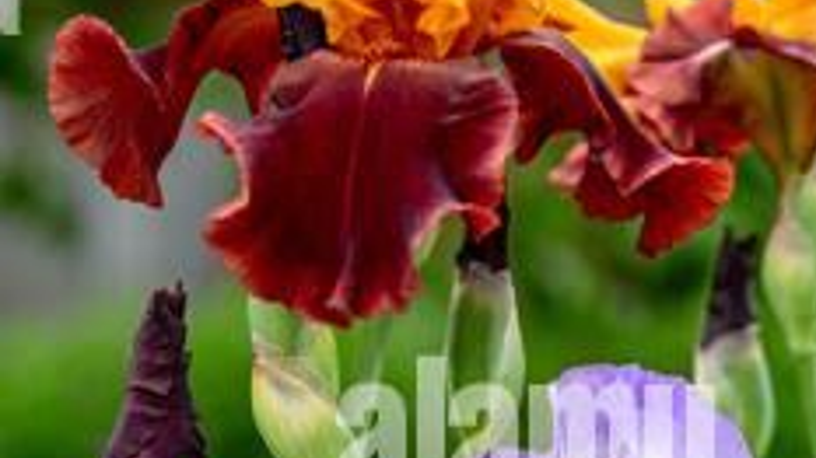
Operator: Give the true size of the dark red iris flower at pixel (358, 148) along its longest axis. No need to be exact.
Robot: ~144 millimeters
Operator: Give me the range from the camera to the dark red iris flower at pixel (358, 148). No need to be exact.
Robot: ~769 millimeters
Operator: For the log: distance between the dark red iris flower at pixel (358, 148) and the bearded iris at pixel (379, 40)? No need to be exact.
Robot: ~45 millimeters
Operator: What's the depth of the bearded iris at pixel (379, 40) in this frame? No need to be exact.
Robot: ~805 millimeters
